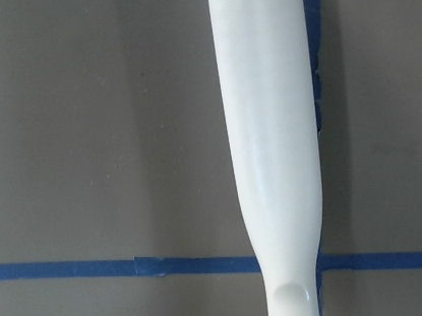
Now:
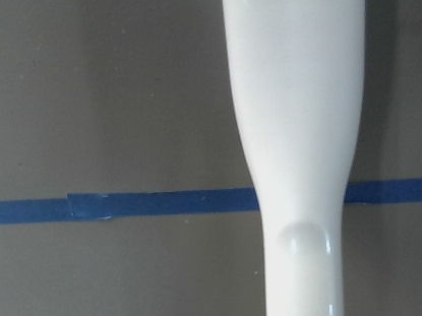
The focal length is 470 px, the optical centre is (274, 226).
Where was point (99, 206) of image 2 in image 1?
[156, 266]
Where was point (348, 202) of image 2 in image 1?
[337, 268]
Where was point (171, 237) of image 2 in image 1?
[207, 290]
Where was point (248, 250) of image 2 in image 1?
[263, 301]
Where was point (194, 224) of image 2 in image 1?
[224, 281]
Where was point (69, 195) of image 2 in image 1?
[135, 258]
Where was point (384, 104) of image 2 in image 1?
[363, 200]
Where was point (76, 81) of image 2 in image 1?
[146, 180]
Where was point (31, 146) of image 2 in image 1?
[110, 223]
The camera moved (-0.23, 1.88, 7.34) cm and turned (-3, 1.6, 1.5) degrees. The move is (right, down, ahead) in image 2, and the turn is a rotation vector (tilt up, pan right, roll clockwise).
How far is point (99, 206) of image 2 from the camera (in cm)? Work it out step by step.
Match in image 1: (156, 266)
Lens distortion: small
Without the rotation = (156, 266) rotated by (3, -1.6, -1.5) degrees = (143, 245)
Parallax in x = 143 - 99 = 44 px
Pixels from centre = 143 - 274 = -131 px
Depth = (focal length * move right - pixels from centre * move ahead) / parallax = (470 * (-0.23) - (-131) * 7.34) / 44 = (-108.1 - (-961.54)) / 44 = 853.44 / 44 = 19.4 cm
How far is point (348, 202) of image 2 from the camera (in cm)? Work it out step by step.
Match in image 1: (337, 268)
Lens distortion: small
Without the rotation = (337, 268) rotated by (3, -1.6, -1.5) degrees = (324, 242)
Parallax in y = 242 - 202 = 40 px
Pixels from centre = 242 - 226 = 16 px
Depth = (focal length * move down - pixels from centre * move ahead) / parallax = (470 * 1.88 - 16 * 7.34) / 40 = (883.6 - 117.44) / 40 = 766.16 / 40 = 19.2 cm
